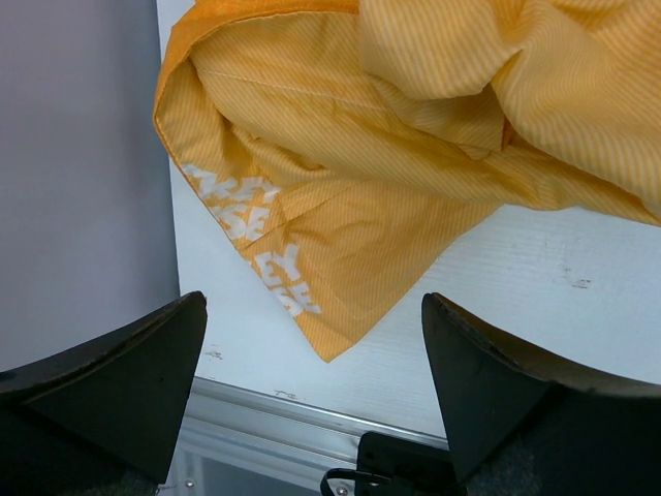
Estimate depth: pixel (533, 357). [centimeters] approx. 8.4 cm
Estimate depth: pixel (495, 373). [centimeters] approx. 8.4 cm
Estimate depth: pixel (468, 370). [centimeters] approx. 10.0 cm
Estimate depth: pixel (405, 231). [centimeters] approx. 24.7 cm
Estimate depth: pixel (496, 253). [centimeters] approx. 25.0 cm
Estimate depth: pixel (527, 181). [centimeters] approx. 19.7 cm
